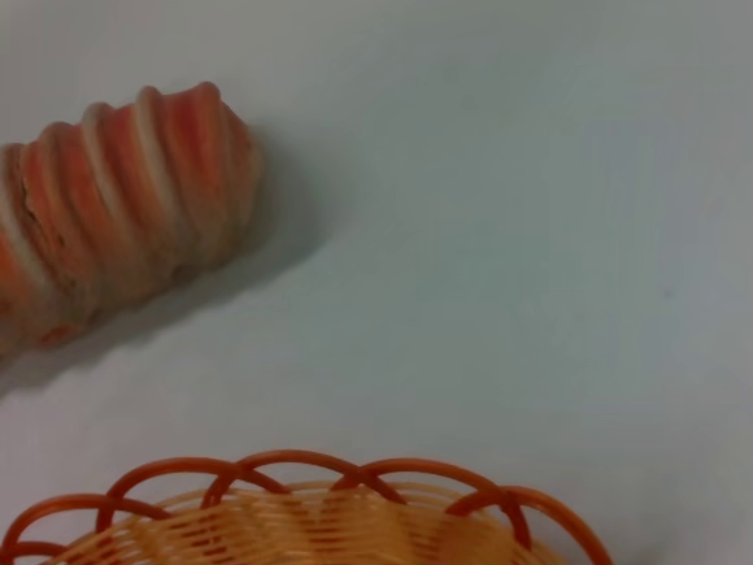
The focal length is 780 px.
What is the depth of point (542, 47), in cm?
27.3
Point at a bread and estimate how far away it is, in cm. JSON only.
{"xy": [134, 196], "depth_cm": 23.5}
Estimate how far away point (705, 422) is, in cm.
21.8
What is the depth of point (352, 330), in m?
0.244
